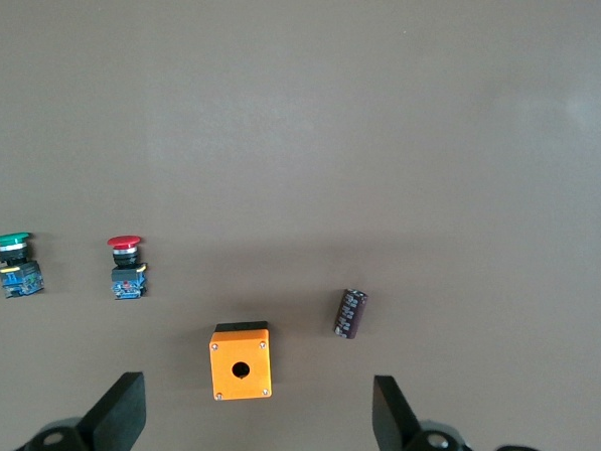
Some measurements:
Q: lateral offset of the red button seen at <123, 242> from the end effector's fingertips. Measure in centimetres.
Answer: Left by 19.1 centimetres
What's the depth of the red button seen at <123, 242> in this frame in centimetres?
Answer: 48.2 centimetres
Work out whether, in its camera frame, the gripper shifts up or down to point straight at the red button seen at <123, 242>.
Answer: Up
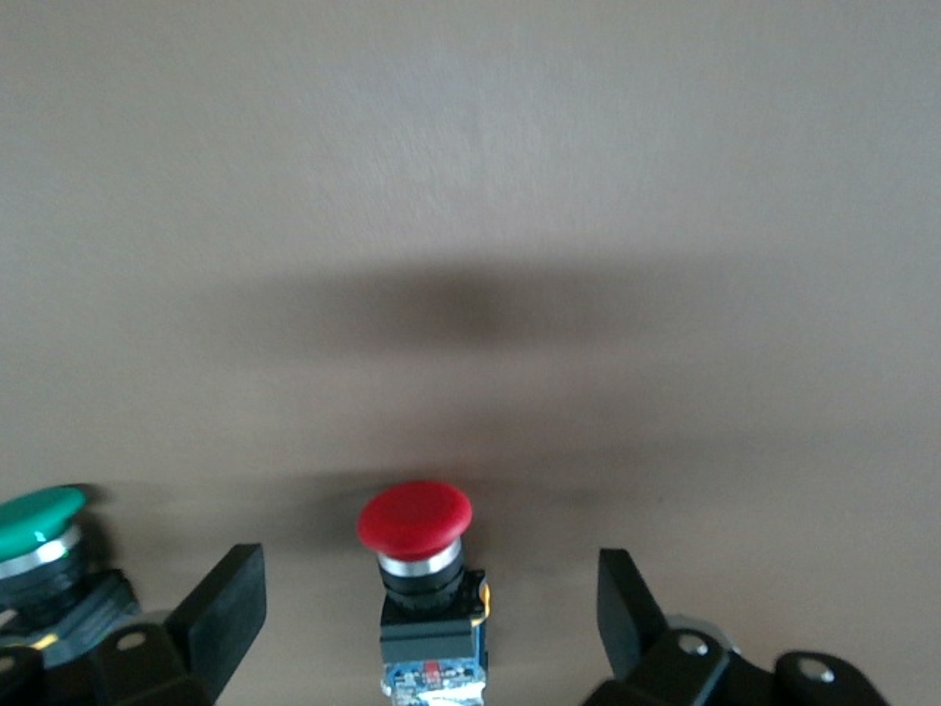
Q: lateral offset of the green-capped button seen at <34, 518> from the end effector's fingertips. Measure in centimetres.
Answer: Left by 14.1 centimetres
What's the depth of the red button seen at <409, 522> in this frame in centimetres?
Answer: 19.0 centimetres
